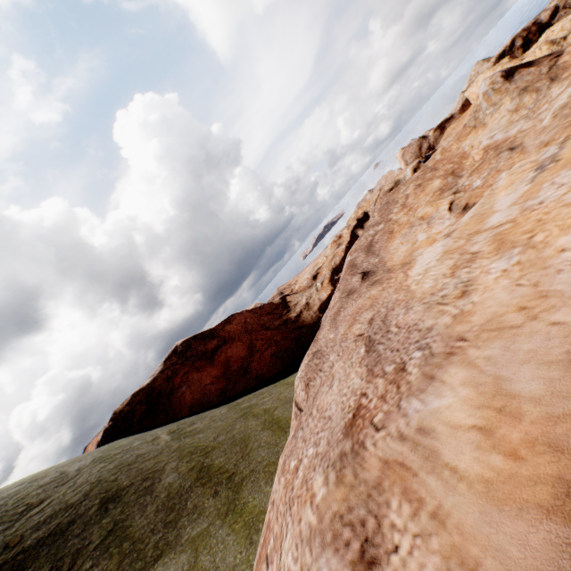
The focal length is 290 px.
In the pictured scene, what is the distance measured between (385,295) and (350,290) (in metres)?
6.02

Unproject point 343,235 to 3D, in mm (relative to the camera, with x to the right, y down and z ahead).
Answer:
(8859, -7507, 43281)

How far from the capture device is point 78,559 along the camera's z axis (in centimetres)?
964

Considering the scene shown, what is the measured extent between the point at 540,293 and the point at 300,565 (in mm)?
6396

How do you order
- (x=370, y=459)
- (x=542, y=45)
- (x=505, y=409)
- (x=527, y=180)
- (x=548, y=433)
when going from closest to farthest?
1. (x=548, y=433)
2. (x=505, y=409)
3. (x=370, y=459)
4. (x=527, y=180)
5. (x=542, y=45)

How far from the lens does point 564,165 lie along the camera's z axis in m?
7.67

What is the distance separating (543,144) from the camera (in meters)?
12.3

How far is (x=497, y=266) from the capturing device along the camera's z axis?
706 centimetres

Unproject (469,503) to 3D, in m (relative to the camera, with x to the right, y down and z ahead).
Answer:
(2.29, 2.72, 3.55)

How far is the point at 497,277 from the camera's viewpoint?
267 inches

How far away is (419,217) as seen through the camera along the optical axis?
59.3 ft

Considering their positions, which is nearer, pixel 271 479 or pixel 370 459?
pixel 370 459

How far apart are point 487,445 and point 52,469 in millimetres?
22124

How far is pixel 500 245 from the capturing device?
754cm

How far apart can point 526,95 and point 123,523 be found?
31300mm

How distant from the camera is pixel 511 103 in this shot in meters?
19.5

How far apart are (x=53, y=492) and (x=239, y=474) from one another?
10179 millimetres

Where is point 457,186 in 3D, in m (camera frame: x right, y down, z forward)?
(10.57, -6.12, 17.58)

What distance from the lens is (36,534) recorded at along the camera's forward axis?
36.1 ft

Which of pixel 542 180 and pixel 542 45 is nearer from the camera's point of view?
pixel 542 180

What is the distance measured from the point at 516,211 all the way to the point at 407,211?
1313 centimetres

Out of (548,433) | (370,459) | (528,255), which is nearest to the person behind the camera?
(548,433)

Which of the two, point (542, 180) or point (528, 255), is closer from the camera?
point (528, 255)
